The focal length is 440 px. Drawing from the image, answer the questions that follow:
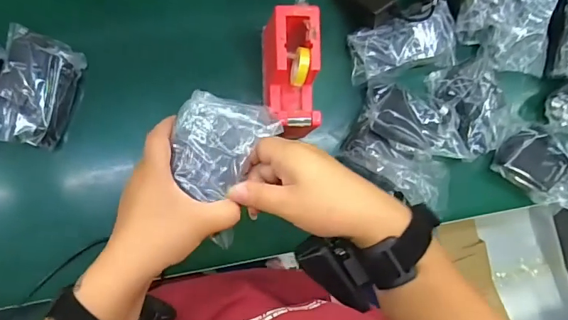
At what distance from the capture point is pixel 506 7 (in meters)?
0.576

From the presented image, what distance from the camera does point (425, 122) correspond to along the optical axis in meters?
0.532

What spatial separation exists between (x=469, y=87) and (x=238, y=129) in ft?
1.140

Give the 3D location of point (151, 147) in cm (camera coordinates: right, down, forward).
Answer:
(-10.3, -0.9, 33.3)

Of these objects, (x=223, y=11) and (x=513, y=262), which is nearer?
(x=223, y=11)

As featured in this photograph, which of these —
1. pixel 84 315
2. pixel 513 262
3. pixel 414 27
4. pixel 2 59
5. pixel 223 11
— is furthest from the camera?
pixel 513 262

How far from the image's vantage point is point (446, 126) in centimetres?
55.1

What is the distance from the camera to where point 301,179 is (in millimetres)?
314

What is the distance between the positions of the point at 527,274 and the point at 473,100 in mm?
636

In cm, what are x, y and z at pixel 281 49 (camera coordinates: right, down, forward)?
(-0.5, -11.3, 47.3)

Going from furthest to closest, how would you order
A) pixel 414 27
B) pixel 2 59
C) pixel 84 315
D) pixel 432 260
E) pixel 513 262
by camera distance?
pixel 513 262
pixel 414 27
pixel 2 59
pixel 432 260
pixel 84 315

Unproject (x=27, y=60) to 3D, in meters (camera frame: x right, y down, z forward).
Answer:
(-0.277, -0.106, 0.463)

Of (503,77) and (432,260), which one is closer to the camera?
(432,260)

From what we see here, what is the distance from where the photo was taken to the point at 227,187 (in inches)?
13.22

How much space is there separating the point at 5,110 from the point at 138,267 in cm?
28.4

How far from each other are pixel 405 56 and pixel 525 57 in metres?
0.161

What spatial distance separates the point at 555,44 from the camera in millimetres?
603

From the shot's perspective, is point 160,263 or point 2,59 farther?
point 2,59

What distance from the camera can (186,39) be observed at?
2.100 ft

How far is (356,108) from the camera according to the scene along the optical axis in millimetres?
585

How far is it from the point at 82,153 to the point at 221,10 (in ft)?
0.954

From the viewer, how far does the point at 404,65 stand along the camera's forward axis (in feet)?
1.829

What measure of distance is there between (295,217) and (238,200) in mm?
46
